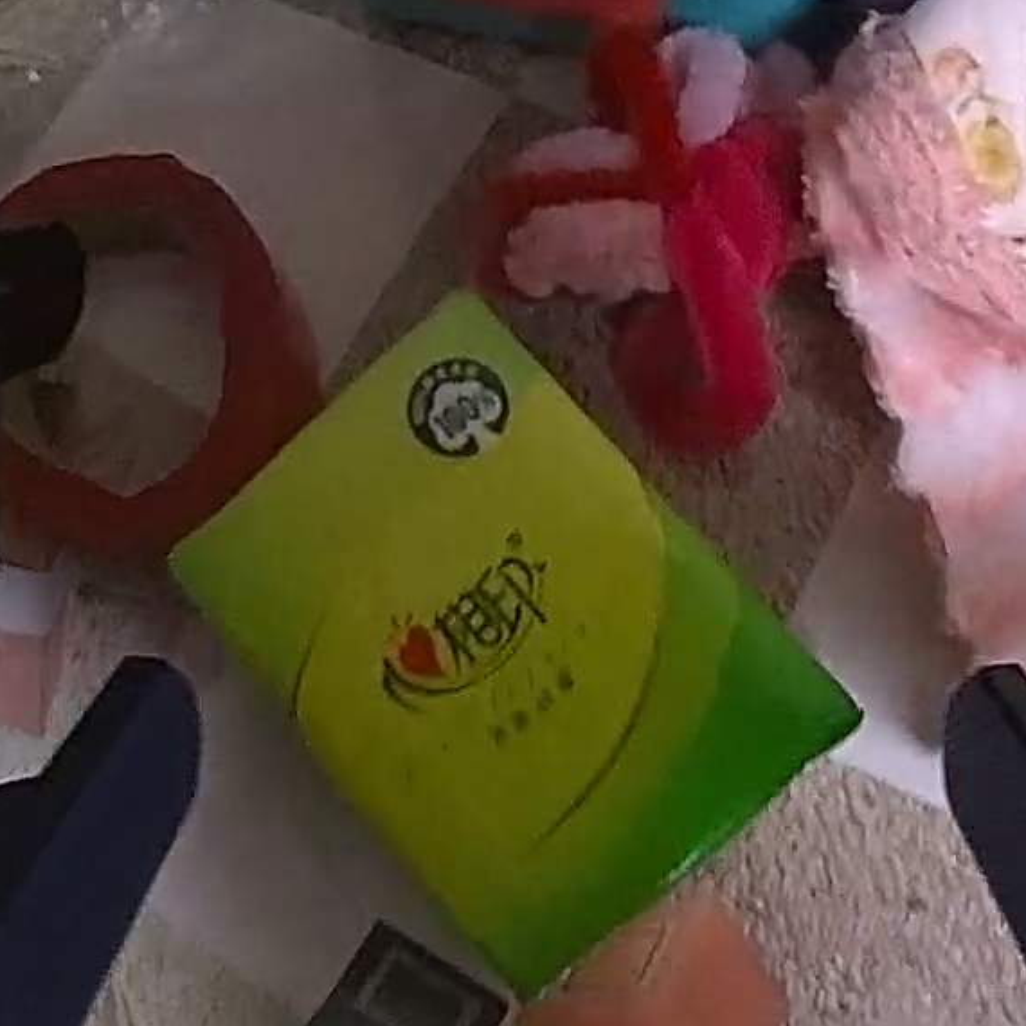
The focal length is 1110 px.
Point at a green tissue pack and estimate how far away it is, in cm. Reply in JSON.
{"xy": [557, 702], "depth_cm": 10.6}
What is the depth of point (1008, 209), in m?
0.11
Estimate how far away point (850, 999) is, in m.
0.11
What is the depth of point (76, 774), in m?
0.08
